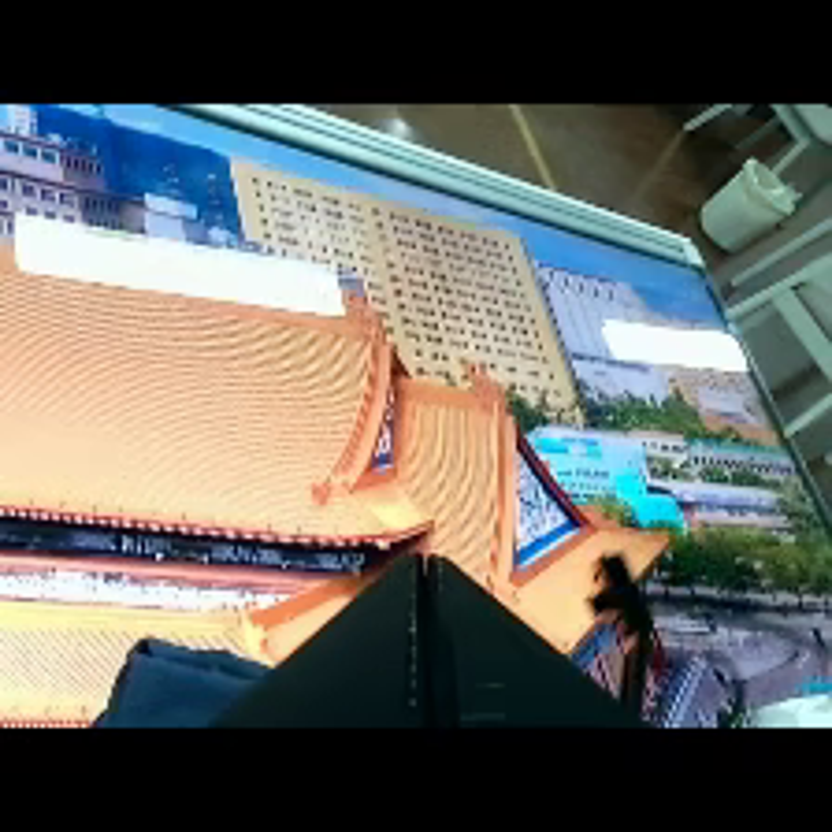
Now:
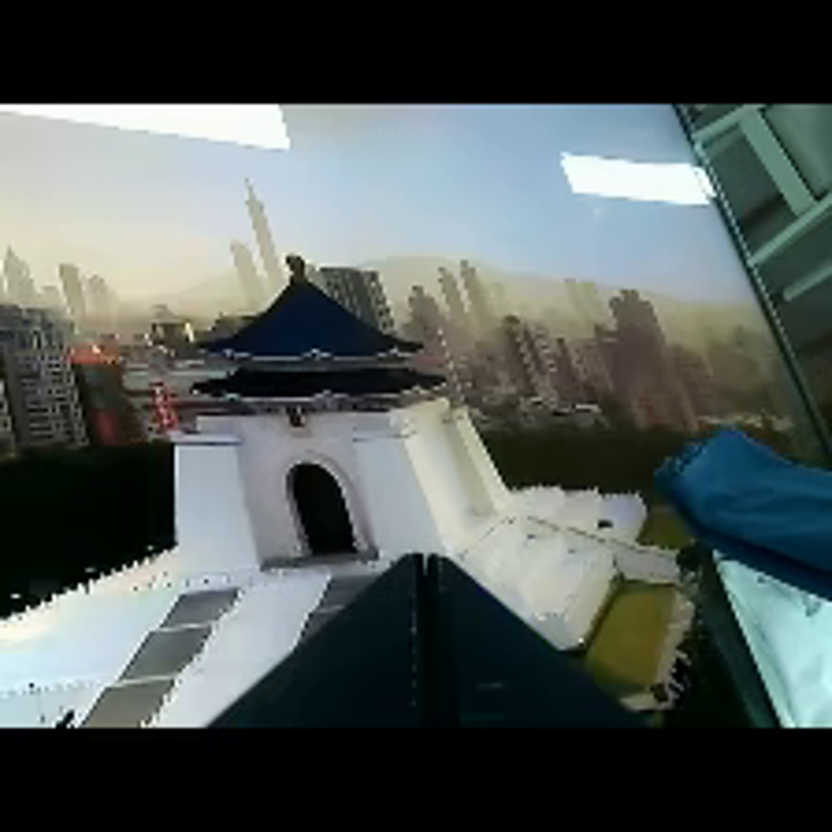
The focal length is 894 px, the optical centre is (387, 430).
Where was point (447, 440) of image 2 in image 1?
hidden
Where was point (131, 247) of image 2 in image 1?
[212, 416]
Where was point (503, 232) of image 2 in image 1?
[556, 404]
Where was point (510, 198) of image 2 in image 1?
[563, 373]
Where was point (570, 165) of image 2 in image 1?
[620, 341]
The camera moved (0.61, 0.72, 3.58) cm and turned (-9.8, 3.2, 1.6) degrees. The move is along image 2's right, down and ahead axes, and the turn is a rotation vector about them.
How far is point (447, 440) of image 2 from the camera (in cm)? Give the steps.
Match in image 1: hidden, so can't triangulate
Depth by eye ~ 73.9 cm
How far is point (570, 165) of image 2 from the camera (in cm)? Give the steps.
Match in image 1: (620, 341)
Lens distortion: small
With the camera's turn undone = (620, 341) rotated by (9.8, -3.2, -1.6) degrees = (569, 179)
Parallax in y = 179 - 165 = 14 px
Pixels from centre = 179 - 430 = -251 px
Depth = (focal length * move down - pixels from centre * move ahead) / parallax = (894 * 0.72 - (-251) * 3.58) / 14 = (643.68 - (-898.58)) / 14 = 1542.26 / 14 = 110.2 cm
